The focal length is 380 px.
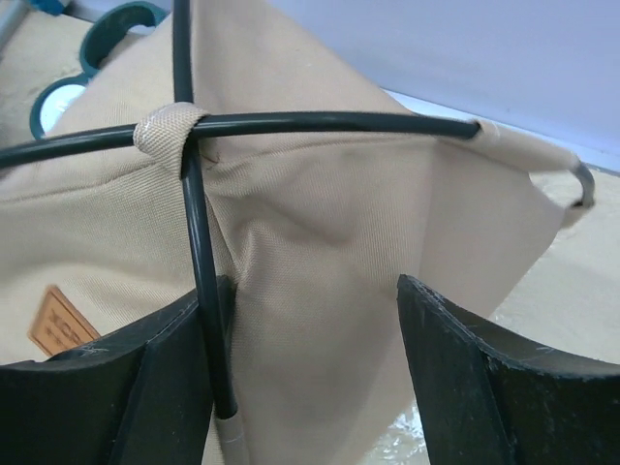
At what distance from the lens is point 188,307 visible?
10.6cm

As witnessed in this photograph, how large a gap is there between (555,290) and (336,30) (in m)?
0.40

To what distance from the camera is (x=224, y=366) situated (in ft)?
0.39

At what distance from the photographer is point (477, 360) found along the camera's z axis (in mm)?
75

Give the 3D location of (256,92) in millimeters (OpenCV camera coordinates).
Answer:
(-25, -60, 155)

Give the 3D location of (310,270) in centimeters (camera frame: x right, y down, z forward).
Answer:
(-0.3, 1.2, 14.1)

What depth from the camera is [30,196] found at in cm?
14.4

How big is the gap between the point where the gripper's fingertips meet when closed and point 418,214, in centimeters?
4.9

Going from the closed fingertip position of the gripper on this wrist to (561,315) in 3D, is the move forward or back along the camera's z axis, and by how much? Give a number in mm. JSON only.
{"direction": "forward", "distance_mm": 273}

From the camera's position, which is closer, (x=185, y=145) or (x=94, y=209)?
(x=185, y=145)

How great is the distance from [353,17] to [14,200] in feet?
1.34

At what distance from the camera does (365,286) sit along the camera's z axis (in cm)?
14.9

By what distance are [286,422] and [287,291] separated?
5.8 centimetres

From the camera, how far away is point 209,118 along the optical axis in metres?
0.11

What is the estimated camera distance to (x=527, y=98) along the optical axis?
44.4 cm

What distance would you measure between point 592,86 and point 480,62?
4.55 inches

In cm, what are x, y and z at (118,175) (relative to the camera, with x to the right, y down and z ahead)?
(-6.8, -2.1, 12.9)

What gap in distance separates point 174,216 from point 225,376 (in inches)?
2.18

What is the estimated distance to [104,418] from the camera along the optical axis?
61mm

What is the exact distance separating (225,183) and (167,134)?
0.03m

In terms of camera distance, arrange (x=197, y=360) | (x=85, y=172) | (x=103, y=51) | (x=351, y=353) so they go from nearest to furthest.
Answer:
(x=197, y=360) < (x=85, y=172) < (x=351, y=353) < (x=103, y=51)

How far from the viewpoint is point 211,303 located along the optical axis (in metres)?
0.11

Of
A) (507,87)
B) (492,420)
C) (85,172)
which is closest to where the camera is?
(492,420)

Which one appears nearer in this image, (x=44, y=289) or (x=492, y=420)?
(x=492, y=420)

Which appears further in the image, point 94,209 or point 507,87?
point 507,87

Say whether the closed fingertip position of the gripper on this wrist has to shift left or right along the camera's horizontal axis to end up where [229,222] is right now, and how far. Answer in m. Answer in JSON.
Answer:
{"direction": "left", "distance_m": 0.028}

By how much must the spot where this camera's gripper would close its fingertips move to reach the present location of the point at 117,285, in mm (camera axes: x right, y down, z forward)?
(-78, 1, 0)
